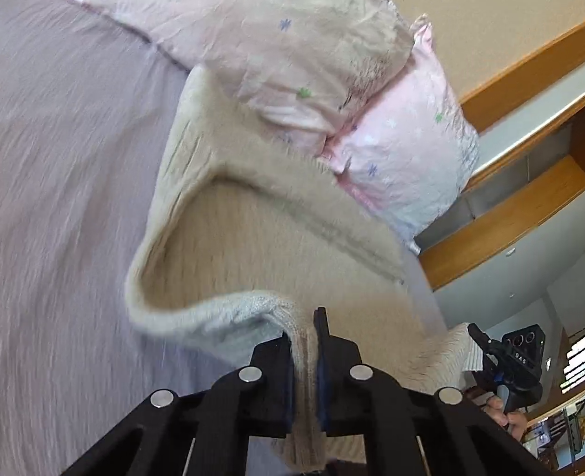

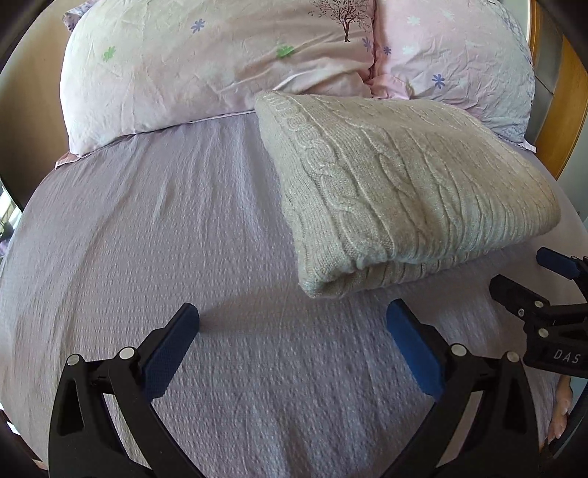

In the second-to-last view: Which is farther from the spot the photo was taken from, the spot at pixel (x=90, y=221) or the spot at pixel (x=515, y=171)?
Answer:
The more distant is the spot at pixel (x=515, y=171).
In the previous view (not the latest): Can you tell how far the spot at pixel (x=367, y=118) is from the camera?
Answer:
Approximately 52.2 centimetres.
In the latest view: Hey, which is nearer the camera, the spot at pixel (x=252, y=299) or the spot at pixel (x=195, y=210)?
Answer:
The spot at pixel (x=252, y=299), I think.
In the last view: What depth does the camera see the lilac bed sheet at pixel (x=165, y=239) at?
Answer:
The camera is 13.7 centimetres from the lilac bed sheet at pixel (x=165, y=239).
